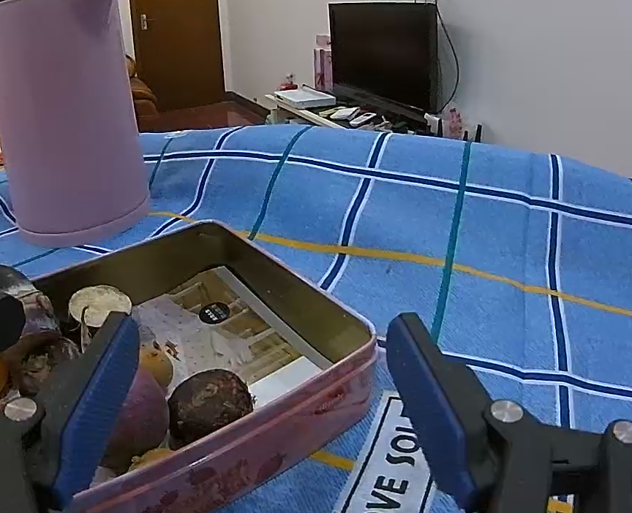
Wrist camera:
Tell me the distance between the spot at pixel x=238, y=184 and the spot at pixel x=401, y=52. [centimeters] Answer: Best guess: 159.6 centimeters.
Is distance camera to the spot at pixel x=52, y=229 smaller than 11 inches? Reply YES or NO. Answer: NO
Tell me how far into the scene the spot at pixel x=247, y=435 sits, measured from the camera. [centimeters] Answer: Looks like 15.5 centimeters.
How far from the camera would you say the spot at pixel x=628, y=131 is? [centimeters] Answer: Looks like 107.7 centimeters.
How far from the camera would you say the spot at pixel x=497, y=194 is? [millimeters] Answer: It's about 332 millimeters away.
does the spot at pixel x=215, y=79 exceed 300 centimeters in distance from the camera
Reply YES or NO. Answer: YES
